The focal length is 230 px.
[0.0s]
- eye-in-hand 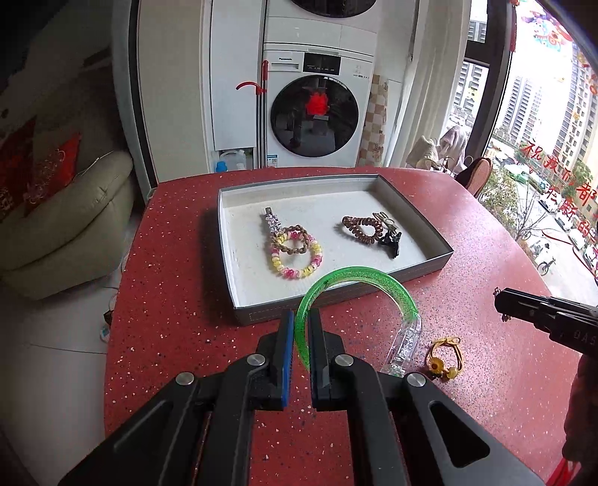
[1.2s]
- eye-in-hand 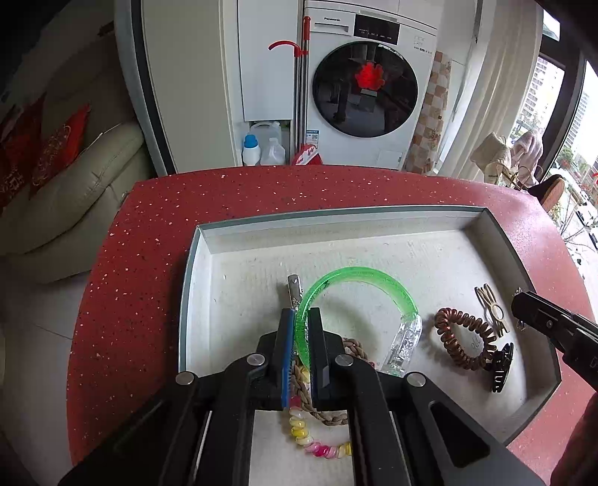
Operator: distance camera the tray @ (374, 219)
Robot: 7.3 in
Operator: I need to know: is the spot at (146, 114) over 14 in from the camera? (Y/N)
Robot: Y
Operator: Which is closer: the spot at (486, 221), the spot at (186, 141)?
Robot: the spot at (486, 221)
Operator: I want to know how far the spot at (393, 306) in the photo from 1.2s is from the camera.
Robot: 6.5 in
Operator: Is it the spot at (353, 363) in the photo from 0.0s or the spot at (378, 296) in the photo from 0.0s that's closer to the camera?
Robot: the spot at (353, 363) in the photo from 0.0s
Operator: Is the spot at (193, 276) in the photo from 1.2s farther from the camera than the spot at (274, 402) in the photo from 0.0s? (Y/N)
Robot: Y
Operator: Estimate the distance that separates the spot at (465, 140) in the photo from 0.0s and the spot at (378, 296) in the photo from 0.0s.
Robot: 38.8 in
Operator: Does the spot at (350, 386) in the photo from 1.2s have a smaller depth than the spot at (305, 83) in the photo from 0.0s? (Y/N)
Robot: Y
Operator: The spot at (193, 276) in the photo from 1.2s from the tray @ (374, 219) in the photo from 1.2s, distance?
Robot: 5.8 in
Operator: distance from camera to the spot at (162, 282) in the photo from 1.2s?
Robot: 6.9 in
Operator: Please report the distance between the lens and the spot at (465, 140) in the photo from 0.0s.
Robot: 29.4 in
